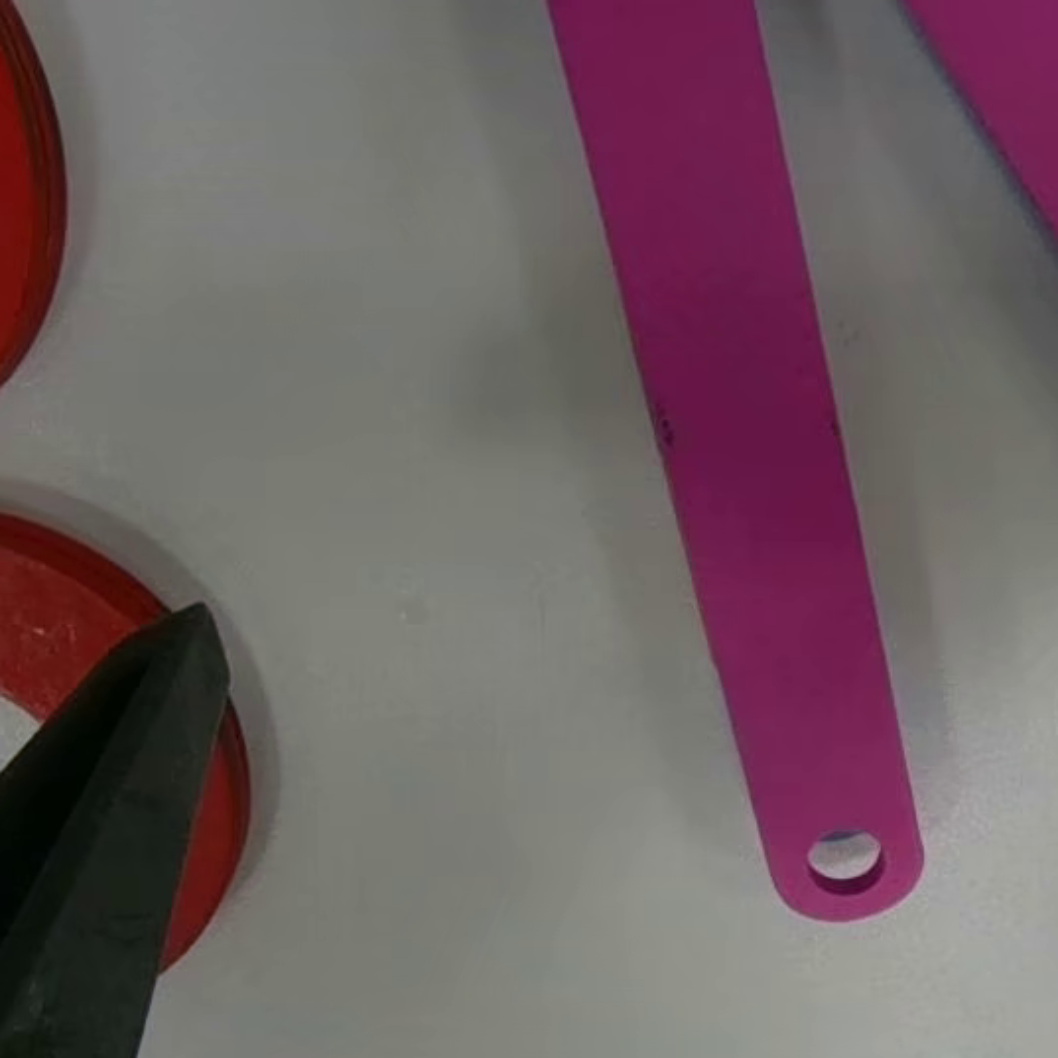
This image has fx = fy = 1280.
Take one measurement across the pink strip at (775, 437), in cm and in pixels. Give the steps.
Physical span ≈ 1.9 cm
Opposite edges: (667, 465), (835, 423)
Span in pixels = √((835 - 667)² + (465 - 423)²) = 173 px
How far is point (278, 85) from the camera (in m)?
0.136
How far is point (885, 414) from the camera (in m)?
0.148
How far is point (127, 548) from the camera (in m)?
0.157
